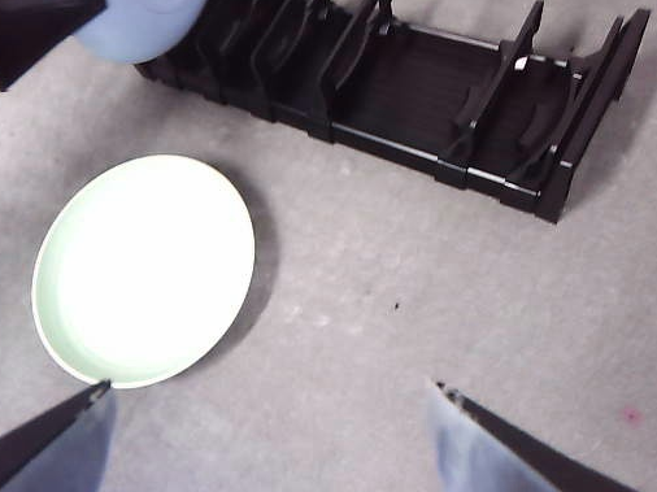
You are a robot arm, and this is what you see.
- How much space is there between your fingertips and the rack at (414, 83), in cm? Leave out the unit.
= 39.7
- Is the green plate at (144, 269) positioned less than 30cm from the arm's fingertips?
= No
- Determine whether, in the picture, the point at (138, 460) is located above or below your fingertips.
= Below
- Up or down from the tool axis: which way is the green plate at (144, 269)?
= down
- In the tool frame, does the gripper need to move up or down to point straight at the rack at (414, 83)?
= up
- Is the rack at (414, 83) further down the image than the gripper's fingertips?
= No
